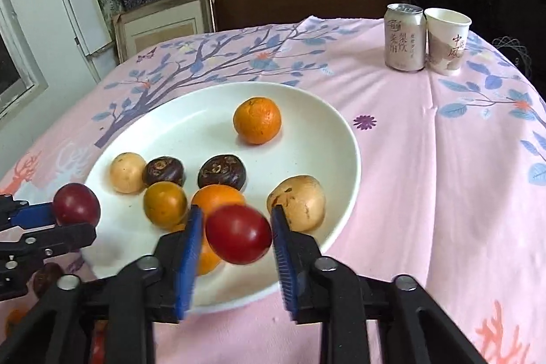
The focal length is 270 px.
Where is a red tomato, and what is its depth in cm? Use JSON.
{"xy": [237, 230], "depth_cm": 10.4}
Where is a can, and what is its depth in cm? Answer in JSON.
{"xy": [406, 27], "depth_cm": 28.5}
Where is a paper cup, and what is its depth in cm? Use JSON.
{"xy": [447, 27], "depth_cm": 24.7}
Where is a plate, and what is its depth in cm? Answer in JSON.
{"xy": [191, 127], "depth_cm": 31.4}
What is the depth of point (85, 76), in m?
1.326
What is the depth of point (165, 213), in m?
0.199
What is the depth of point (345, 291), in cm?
6.1
